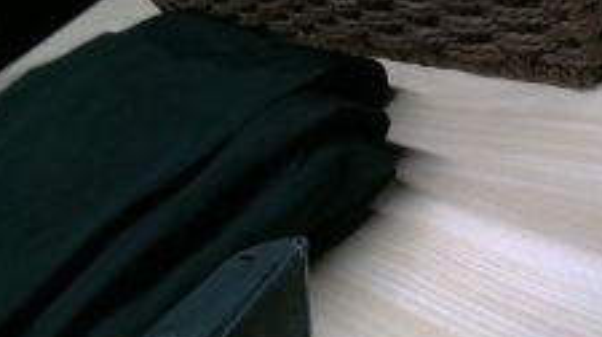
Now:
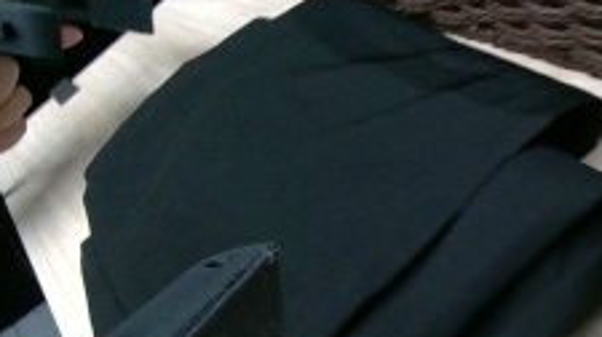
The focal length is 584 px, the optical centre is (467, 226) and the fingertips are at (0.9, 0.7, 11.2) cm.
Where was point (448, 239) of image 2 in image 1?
[217, 159]
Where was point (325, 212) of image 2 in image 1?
[126, 161]
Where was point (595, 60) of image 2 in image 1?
[384, 40]
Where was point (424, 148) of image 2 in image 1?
[219, 104]
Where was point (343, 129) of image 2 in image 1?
[158, 101]
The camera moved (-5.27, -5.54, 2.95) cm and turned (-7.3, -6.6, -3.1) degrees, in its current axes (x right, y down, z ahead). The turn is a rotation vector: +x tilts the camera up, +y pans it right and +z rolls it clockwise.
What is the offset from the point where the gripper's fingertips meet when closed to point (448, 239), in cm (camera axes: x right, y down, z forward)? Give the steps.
In image 1: (217, 159)
Lens distortion: small
Corrected for the turn = (217, 159) rotated by (7.3, 6.6, 3.1) degrees = (294, 75)
Disparity in y = 75 - 239 = -164 px
Pixels from centre = 75 - 226 = -151 px
Depth = (focal length * move down - pixels from centre * move ahead) / disparity = (584 * (-5.54) - (-151) * 2.95) / (-164) = (-3235.36 - (-445.45)) / (-164) = -2789.91 / (-164) = 17.0 cm
Right of the camera = (x - centre x) * depth / focal length = (448 - 467) * 17.0 / 584 = -0.6 cm
Down from the camera = (y - centre y) * depth / focal length = (239 - 226) * 17.0 / 584 = 0.4 cm
Offset = (right, down, depth) - fingertips = (-0.6, 0.4, 17.0) - (0.9, 0.7, 11.2) = (-1.5, -0.3, 5.8) cm
Between the fingers? no
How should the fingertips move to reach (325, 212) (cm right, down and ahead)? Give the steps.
In image 1: (126, 161)
Lens distortion: small
Corrected for the turn = (126, 161) rotated by (7.3, 6.6, 3.1) degrees = (210, 74)
Disparity in y = 74 - 212 = -138 px
Pixels from centre = 74 - 226 = -152 px
Depth = (focal length * move down - pixels from centre * move ahead) / disparity = (584 * (-5.54) - (-152) * 2.95) / (-138) = (-3235.36 - (-448.4)) / (-138) = -2786.96 / (-138) = 20.2 cm
Right of the camera = (x - centre x) * depth / focal length = (325 - 467) * 20.2 / 584 = -4.9 cm
Down from the camera = (y - centre y) * depth / focal length = (212 - 226) * 20.2 / 584 = -0.5 cm
Offset = (right, down, depth) - fingertips = (-4.9, -0.5, 20.2) - (0.9, 0.7, 11.2) = (-5.8, -1.2, 9.0) cm
Between the fingers? no
